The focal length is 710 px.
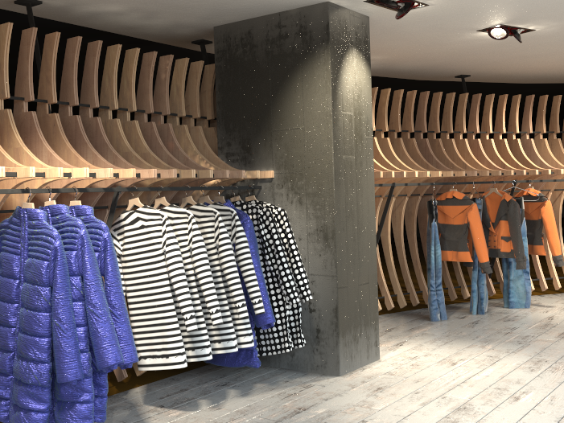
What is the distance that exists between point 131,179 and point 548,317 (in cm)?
480

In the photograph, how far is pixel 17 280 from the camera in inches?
154

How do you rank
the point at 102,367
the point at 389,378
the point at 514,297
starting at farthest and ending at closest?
the point at 514,297, the point at 389,378, the point at 102,367

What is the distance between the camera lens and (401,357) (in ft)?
19.3

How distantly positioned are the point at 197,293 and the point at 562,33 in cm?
438

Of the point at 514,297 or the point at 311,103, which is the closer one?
the point at 311,103

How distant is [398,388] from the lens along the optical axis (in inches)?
195

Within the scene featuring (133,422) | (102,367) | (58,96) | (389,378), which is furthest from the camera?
(58,96)

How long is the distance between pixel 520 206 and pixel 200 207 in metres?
4.57

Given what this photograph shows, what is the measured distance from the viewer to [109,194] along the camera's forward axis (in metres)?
5.04

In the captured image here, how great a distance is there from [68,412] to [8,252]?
94cm

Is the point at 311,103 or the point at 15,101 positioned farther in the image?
the point at 311,103

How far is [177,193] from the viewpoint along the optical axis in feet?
18.5

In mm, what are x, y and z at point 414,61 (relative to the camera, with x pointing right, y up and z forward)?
(1452, 1644, 7840)

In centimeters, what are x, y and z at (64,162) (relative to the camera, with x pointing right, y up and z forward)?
(-138, 31, 447)

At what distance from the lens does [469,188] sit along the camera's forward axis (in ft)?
28.2

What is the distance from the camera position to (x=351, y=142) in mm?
5496

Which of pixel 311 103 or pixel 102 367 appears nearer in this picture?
pixel 102 367

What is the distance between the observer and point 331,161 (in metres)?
5.29

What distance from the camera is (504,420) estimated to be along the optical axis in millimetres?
4206

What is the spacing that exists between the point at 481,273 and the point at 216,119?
134 inches

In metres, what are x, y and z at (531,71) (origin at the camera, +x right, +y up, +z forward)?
(3.07, 1.72, 8.85)

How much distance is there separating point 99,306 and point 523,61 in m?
6.08
